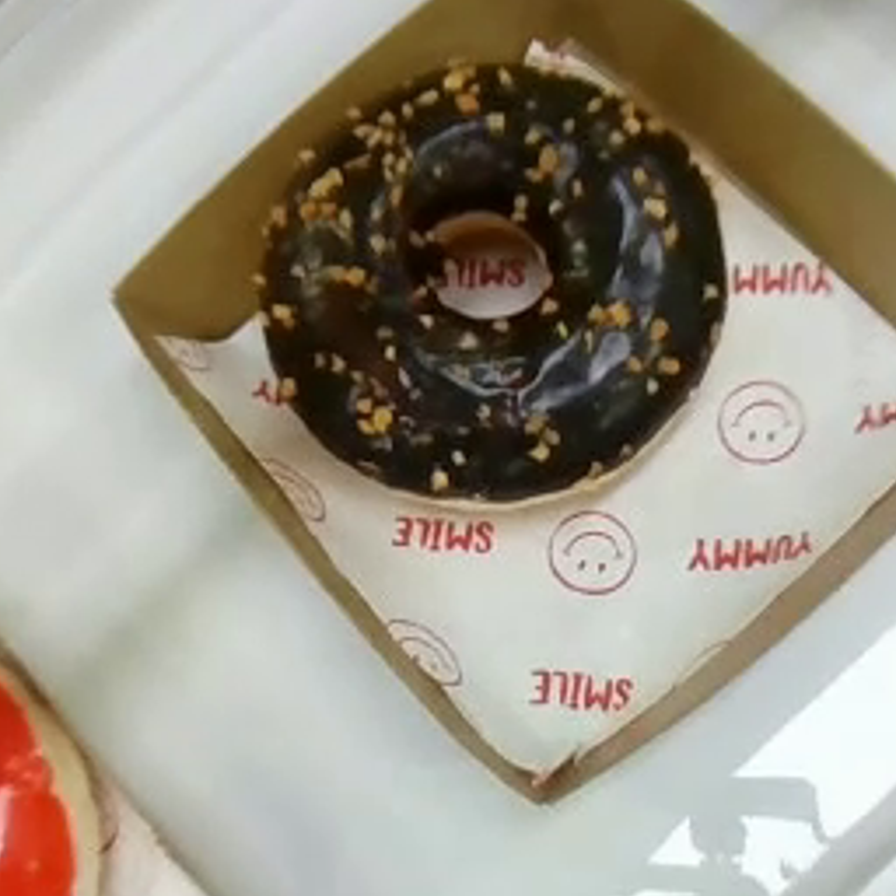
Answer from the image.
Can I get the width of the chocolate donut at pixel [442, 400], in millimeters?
roughly 91 millimeters
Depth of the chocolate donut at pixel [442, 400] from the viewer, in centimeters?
roughly 23.4 centimeters
